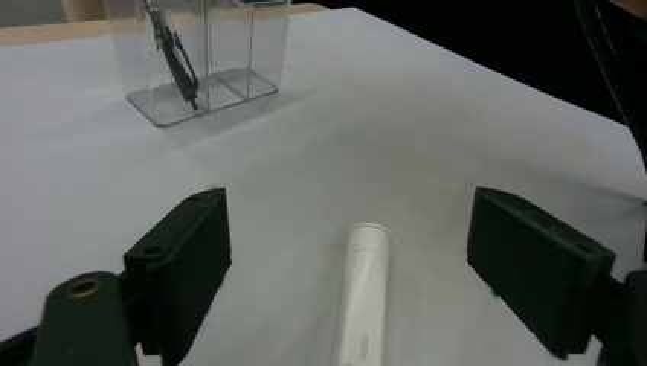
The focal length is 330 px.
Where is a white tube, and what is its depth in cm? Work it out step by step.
Position in the image: (360, 322)
Edge pixels: (344, 293), (385, 296)
Size in the image = √((385 - 344)² + (296 - 293)²) = 41 px
Physical size ≈ 2.0 cm
Distance from the camera = focal length × physical size / size in the image = 330 × 2.0 / 41 = 16.1 cm
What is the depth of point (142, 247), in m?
0.067
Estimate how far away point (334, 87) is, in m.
0.361
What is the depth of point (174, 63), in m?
0.228
